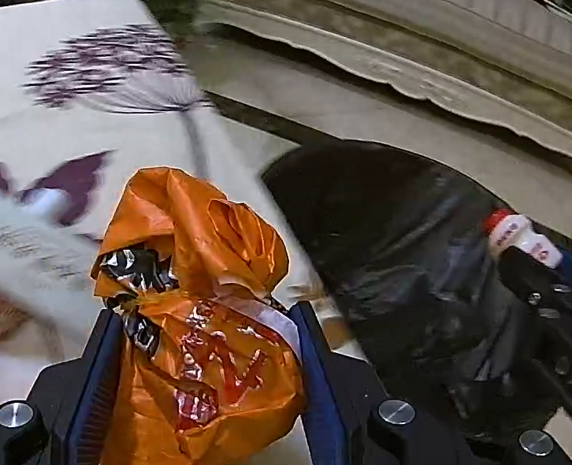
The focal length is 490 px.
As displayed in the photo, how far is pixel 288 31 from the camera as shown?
1.501 meters

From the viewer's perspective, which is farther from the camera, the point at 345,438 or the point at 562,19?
the point at 562,19

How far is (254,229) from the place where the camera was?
0.122m

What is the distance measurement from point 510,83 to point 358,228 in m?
1.232

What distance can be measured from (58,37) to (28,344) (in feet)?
0.825

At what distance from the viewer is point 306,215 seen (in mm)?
425

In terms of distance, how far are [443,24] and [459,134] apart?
394 millimetres

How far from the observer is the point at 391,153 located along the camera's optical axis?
1.398 ft

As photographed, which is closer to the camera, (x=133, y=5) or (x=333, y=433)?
(x=333, y=433)

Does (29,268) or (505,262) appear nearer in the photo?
(29,268)

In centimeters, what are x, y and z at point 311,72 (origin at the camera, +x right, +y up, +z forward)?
(9.9, 54.7, 161.0)

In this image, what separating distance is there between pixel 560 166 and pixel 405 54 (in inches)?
29.08

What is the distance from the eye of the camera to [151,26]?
34.0 centimetres

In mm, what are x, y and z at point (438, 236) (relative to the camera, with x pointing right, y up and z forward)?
(139, -4, 426)

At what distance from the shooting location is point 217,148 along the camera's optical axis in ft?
0.824

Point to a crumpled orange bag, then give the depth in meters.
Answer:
[198,328], 0.101 meters

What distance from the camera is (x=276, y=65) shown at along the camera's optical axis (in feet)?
5.268

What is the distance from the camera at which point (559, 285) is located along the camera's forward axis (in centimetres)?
16.1
